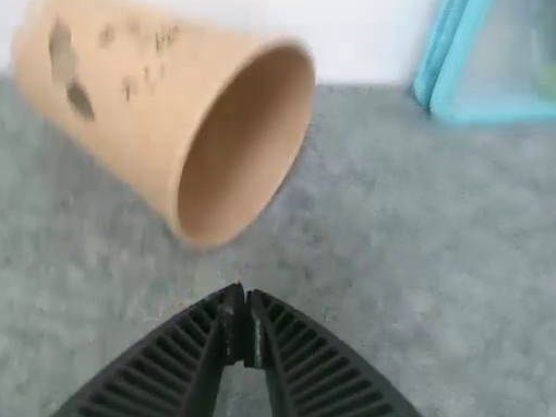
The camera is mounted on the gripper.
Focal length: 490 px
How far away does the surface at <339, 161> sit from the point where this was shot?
212 mm

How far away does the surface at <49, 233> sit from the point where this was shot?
163 mm

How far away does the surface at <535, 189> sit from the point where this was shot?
229 mm

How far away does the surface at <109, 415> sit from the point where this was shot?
82 mm

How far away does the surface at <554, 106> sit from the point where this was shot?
275 mm

